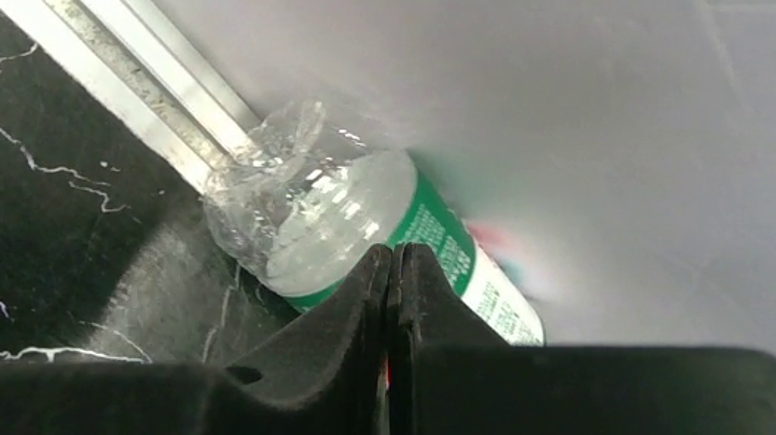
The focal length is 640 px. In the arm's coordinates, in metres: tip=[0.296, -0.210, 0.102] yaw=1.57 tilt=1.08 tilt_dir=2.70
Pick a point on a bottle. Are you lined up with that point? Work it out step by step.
Bottle: at (314, 195)
Where the gripper would land if it went straight down: (293, 248)
Offset right in the image ≈ 0.006 m
Offset up in the image ≈ 0.015 m
Image right, in the arm's axes = (cos(yaw), sin(yaw)) = (cos(1.57), sin(1.57)) = (0.001, 1.000)
Image up, in the arm's axes = (-sin(yaw), cos(yaw)) = (-1.000, 0.001)
Move = offset right · image right + offset up · image up = 0.006 · (0.001, 1.000) + 0.015 · (-1.000, 0.001) = (-0.015, 0.006) m
Goal = tip + move = (0.296, -0.210) + (-0.015, 0.006) = (0.281, -0.204) m
Distance to move = √((-0.015)² + 0.006²) = 0.016 m
Lined up (within 0.02 m)? 0.016 < 0.02, so yes
